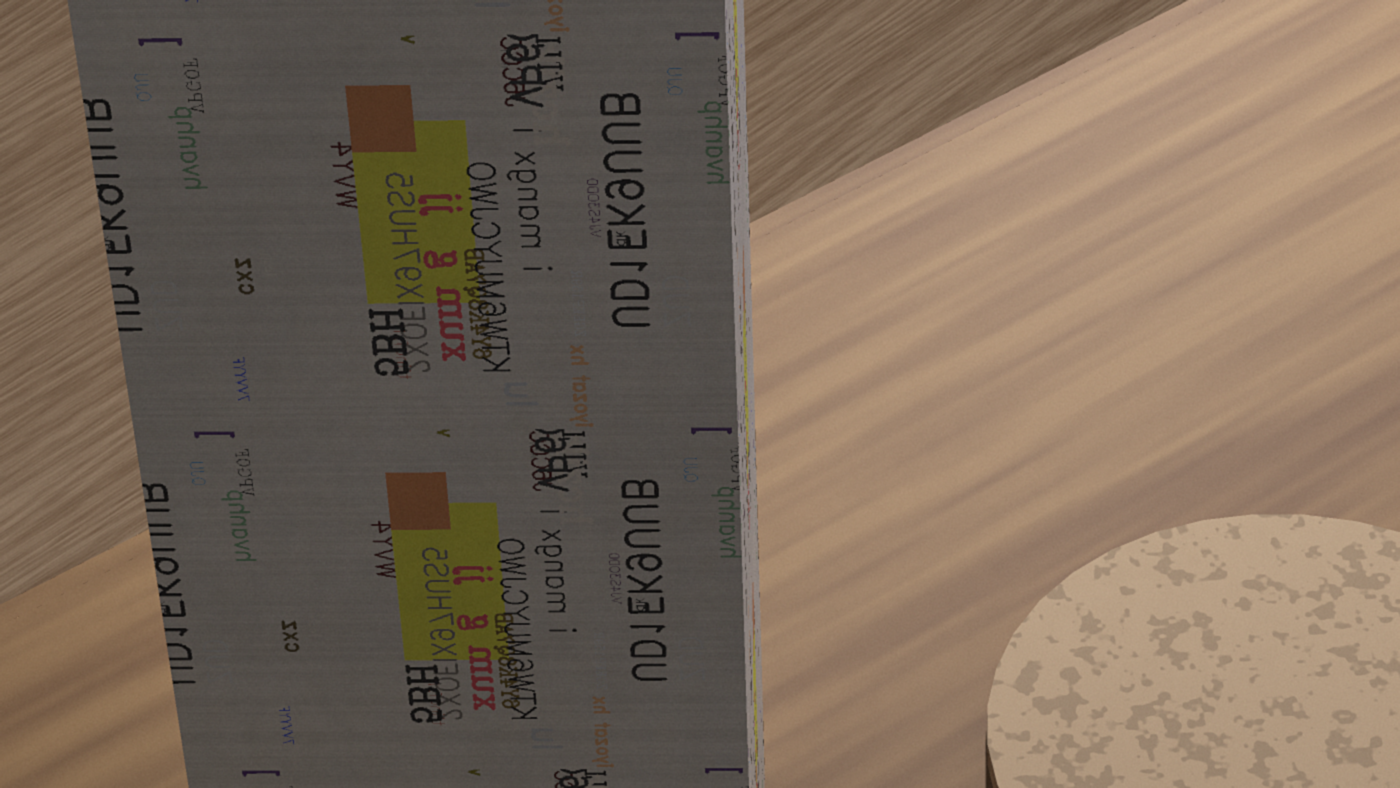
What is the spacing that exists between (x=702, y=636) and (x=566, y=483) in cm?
2.9

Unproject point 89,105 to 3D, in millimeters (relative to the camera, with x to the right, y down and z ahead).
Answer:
(-65, -31, 485)

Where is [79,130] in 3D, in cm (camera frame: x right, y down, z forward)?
(-37.5, -15.9, 273.5)

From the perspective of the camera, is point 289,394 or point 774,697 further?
point 774,697

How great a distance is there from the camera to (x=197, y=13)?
477 mm

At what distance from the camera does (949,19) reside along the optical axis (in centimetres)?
279.2

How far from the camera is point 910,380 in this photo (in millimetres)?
720

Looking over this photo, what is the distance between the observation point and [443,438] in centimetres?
51.7

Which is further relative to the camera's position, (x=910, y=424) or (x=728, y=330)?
(x=910, y=424)

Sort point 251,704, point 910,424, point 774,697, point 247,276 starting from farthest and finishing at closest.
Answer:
point 910,424, point 774,697, point 251,704, point 247,276

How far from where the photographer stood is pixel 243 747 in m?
0.553

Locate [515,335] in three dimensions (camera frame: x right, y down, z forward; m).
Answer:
(-0.021, -0.007, 0.506)

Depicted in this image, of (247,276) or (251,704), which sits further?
(251,704)

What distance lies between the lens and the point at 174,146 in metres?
0.489

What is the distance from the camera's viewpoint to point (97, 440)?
2531mm

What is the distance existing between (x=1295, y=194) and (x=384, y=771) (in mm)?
252

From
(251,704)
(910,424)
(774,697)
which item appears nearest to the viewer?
(251,704)

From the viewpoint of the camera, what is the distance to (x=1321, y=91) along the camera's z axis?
77.1cm

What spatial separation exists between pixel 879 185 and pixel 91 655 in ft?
0.529

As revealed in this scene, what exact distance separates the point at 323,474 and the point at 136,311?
0.032 meters

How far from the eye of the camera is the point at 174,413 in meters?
0.515

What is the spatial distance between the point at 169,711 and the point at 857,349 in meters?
0.129

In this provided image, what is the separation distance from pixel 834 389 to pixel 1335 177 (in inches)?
3.86
